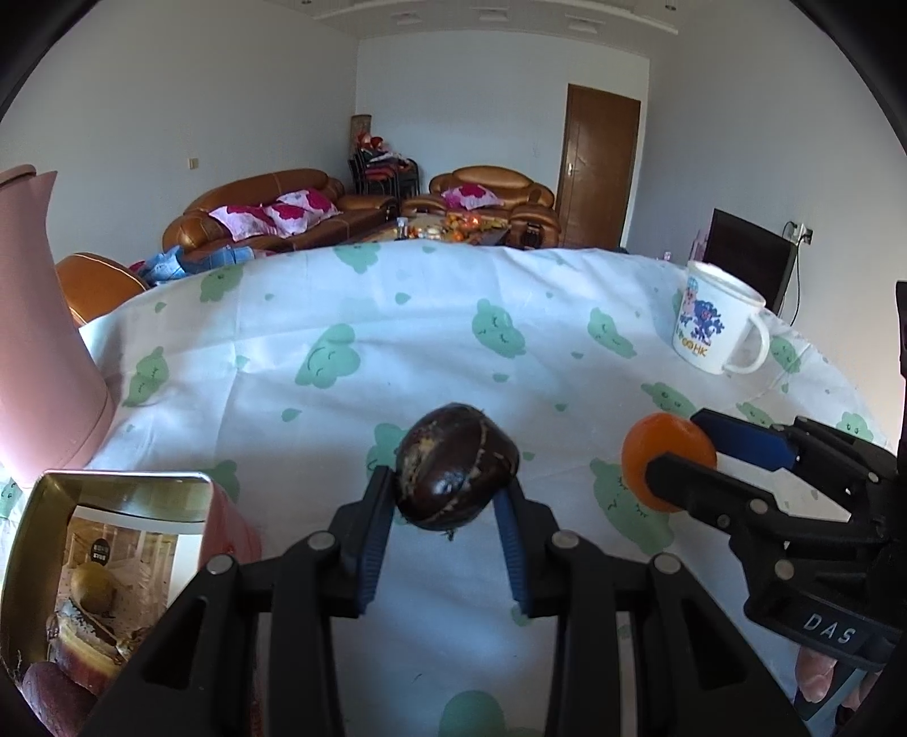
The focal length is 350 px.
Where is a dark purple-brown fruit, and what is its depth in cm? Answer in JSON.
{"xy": [454, 456], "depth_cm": 10.0}
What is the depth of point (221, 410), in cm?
20.7
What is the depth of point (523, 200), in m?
3.153
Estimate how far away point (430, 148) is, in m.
3.448
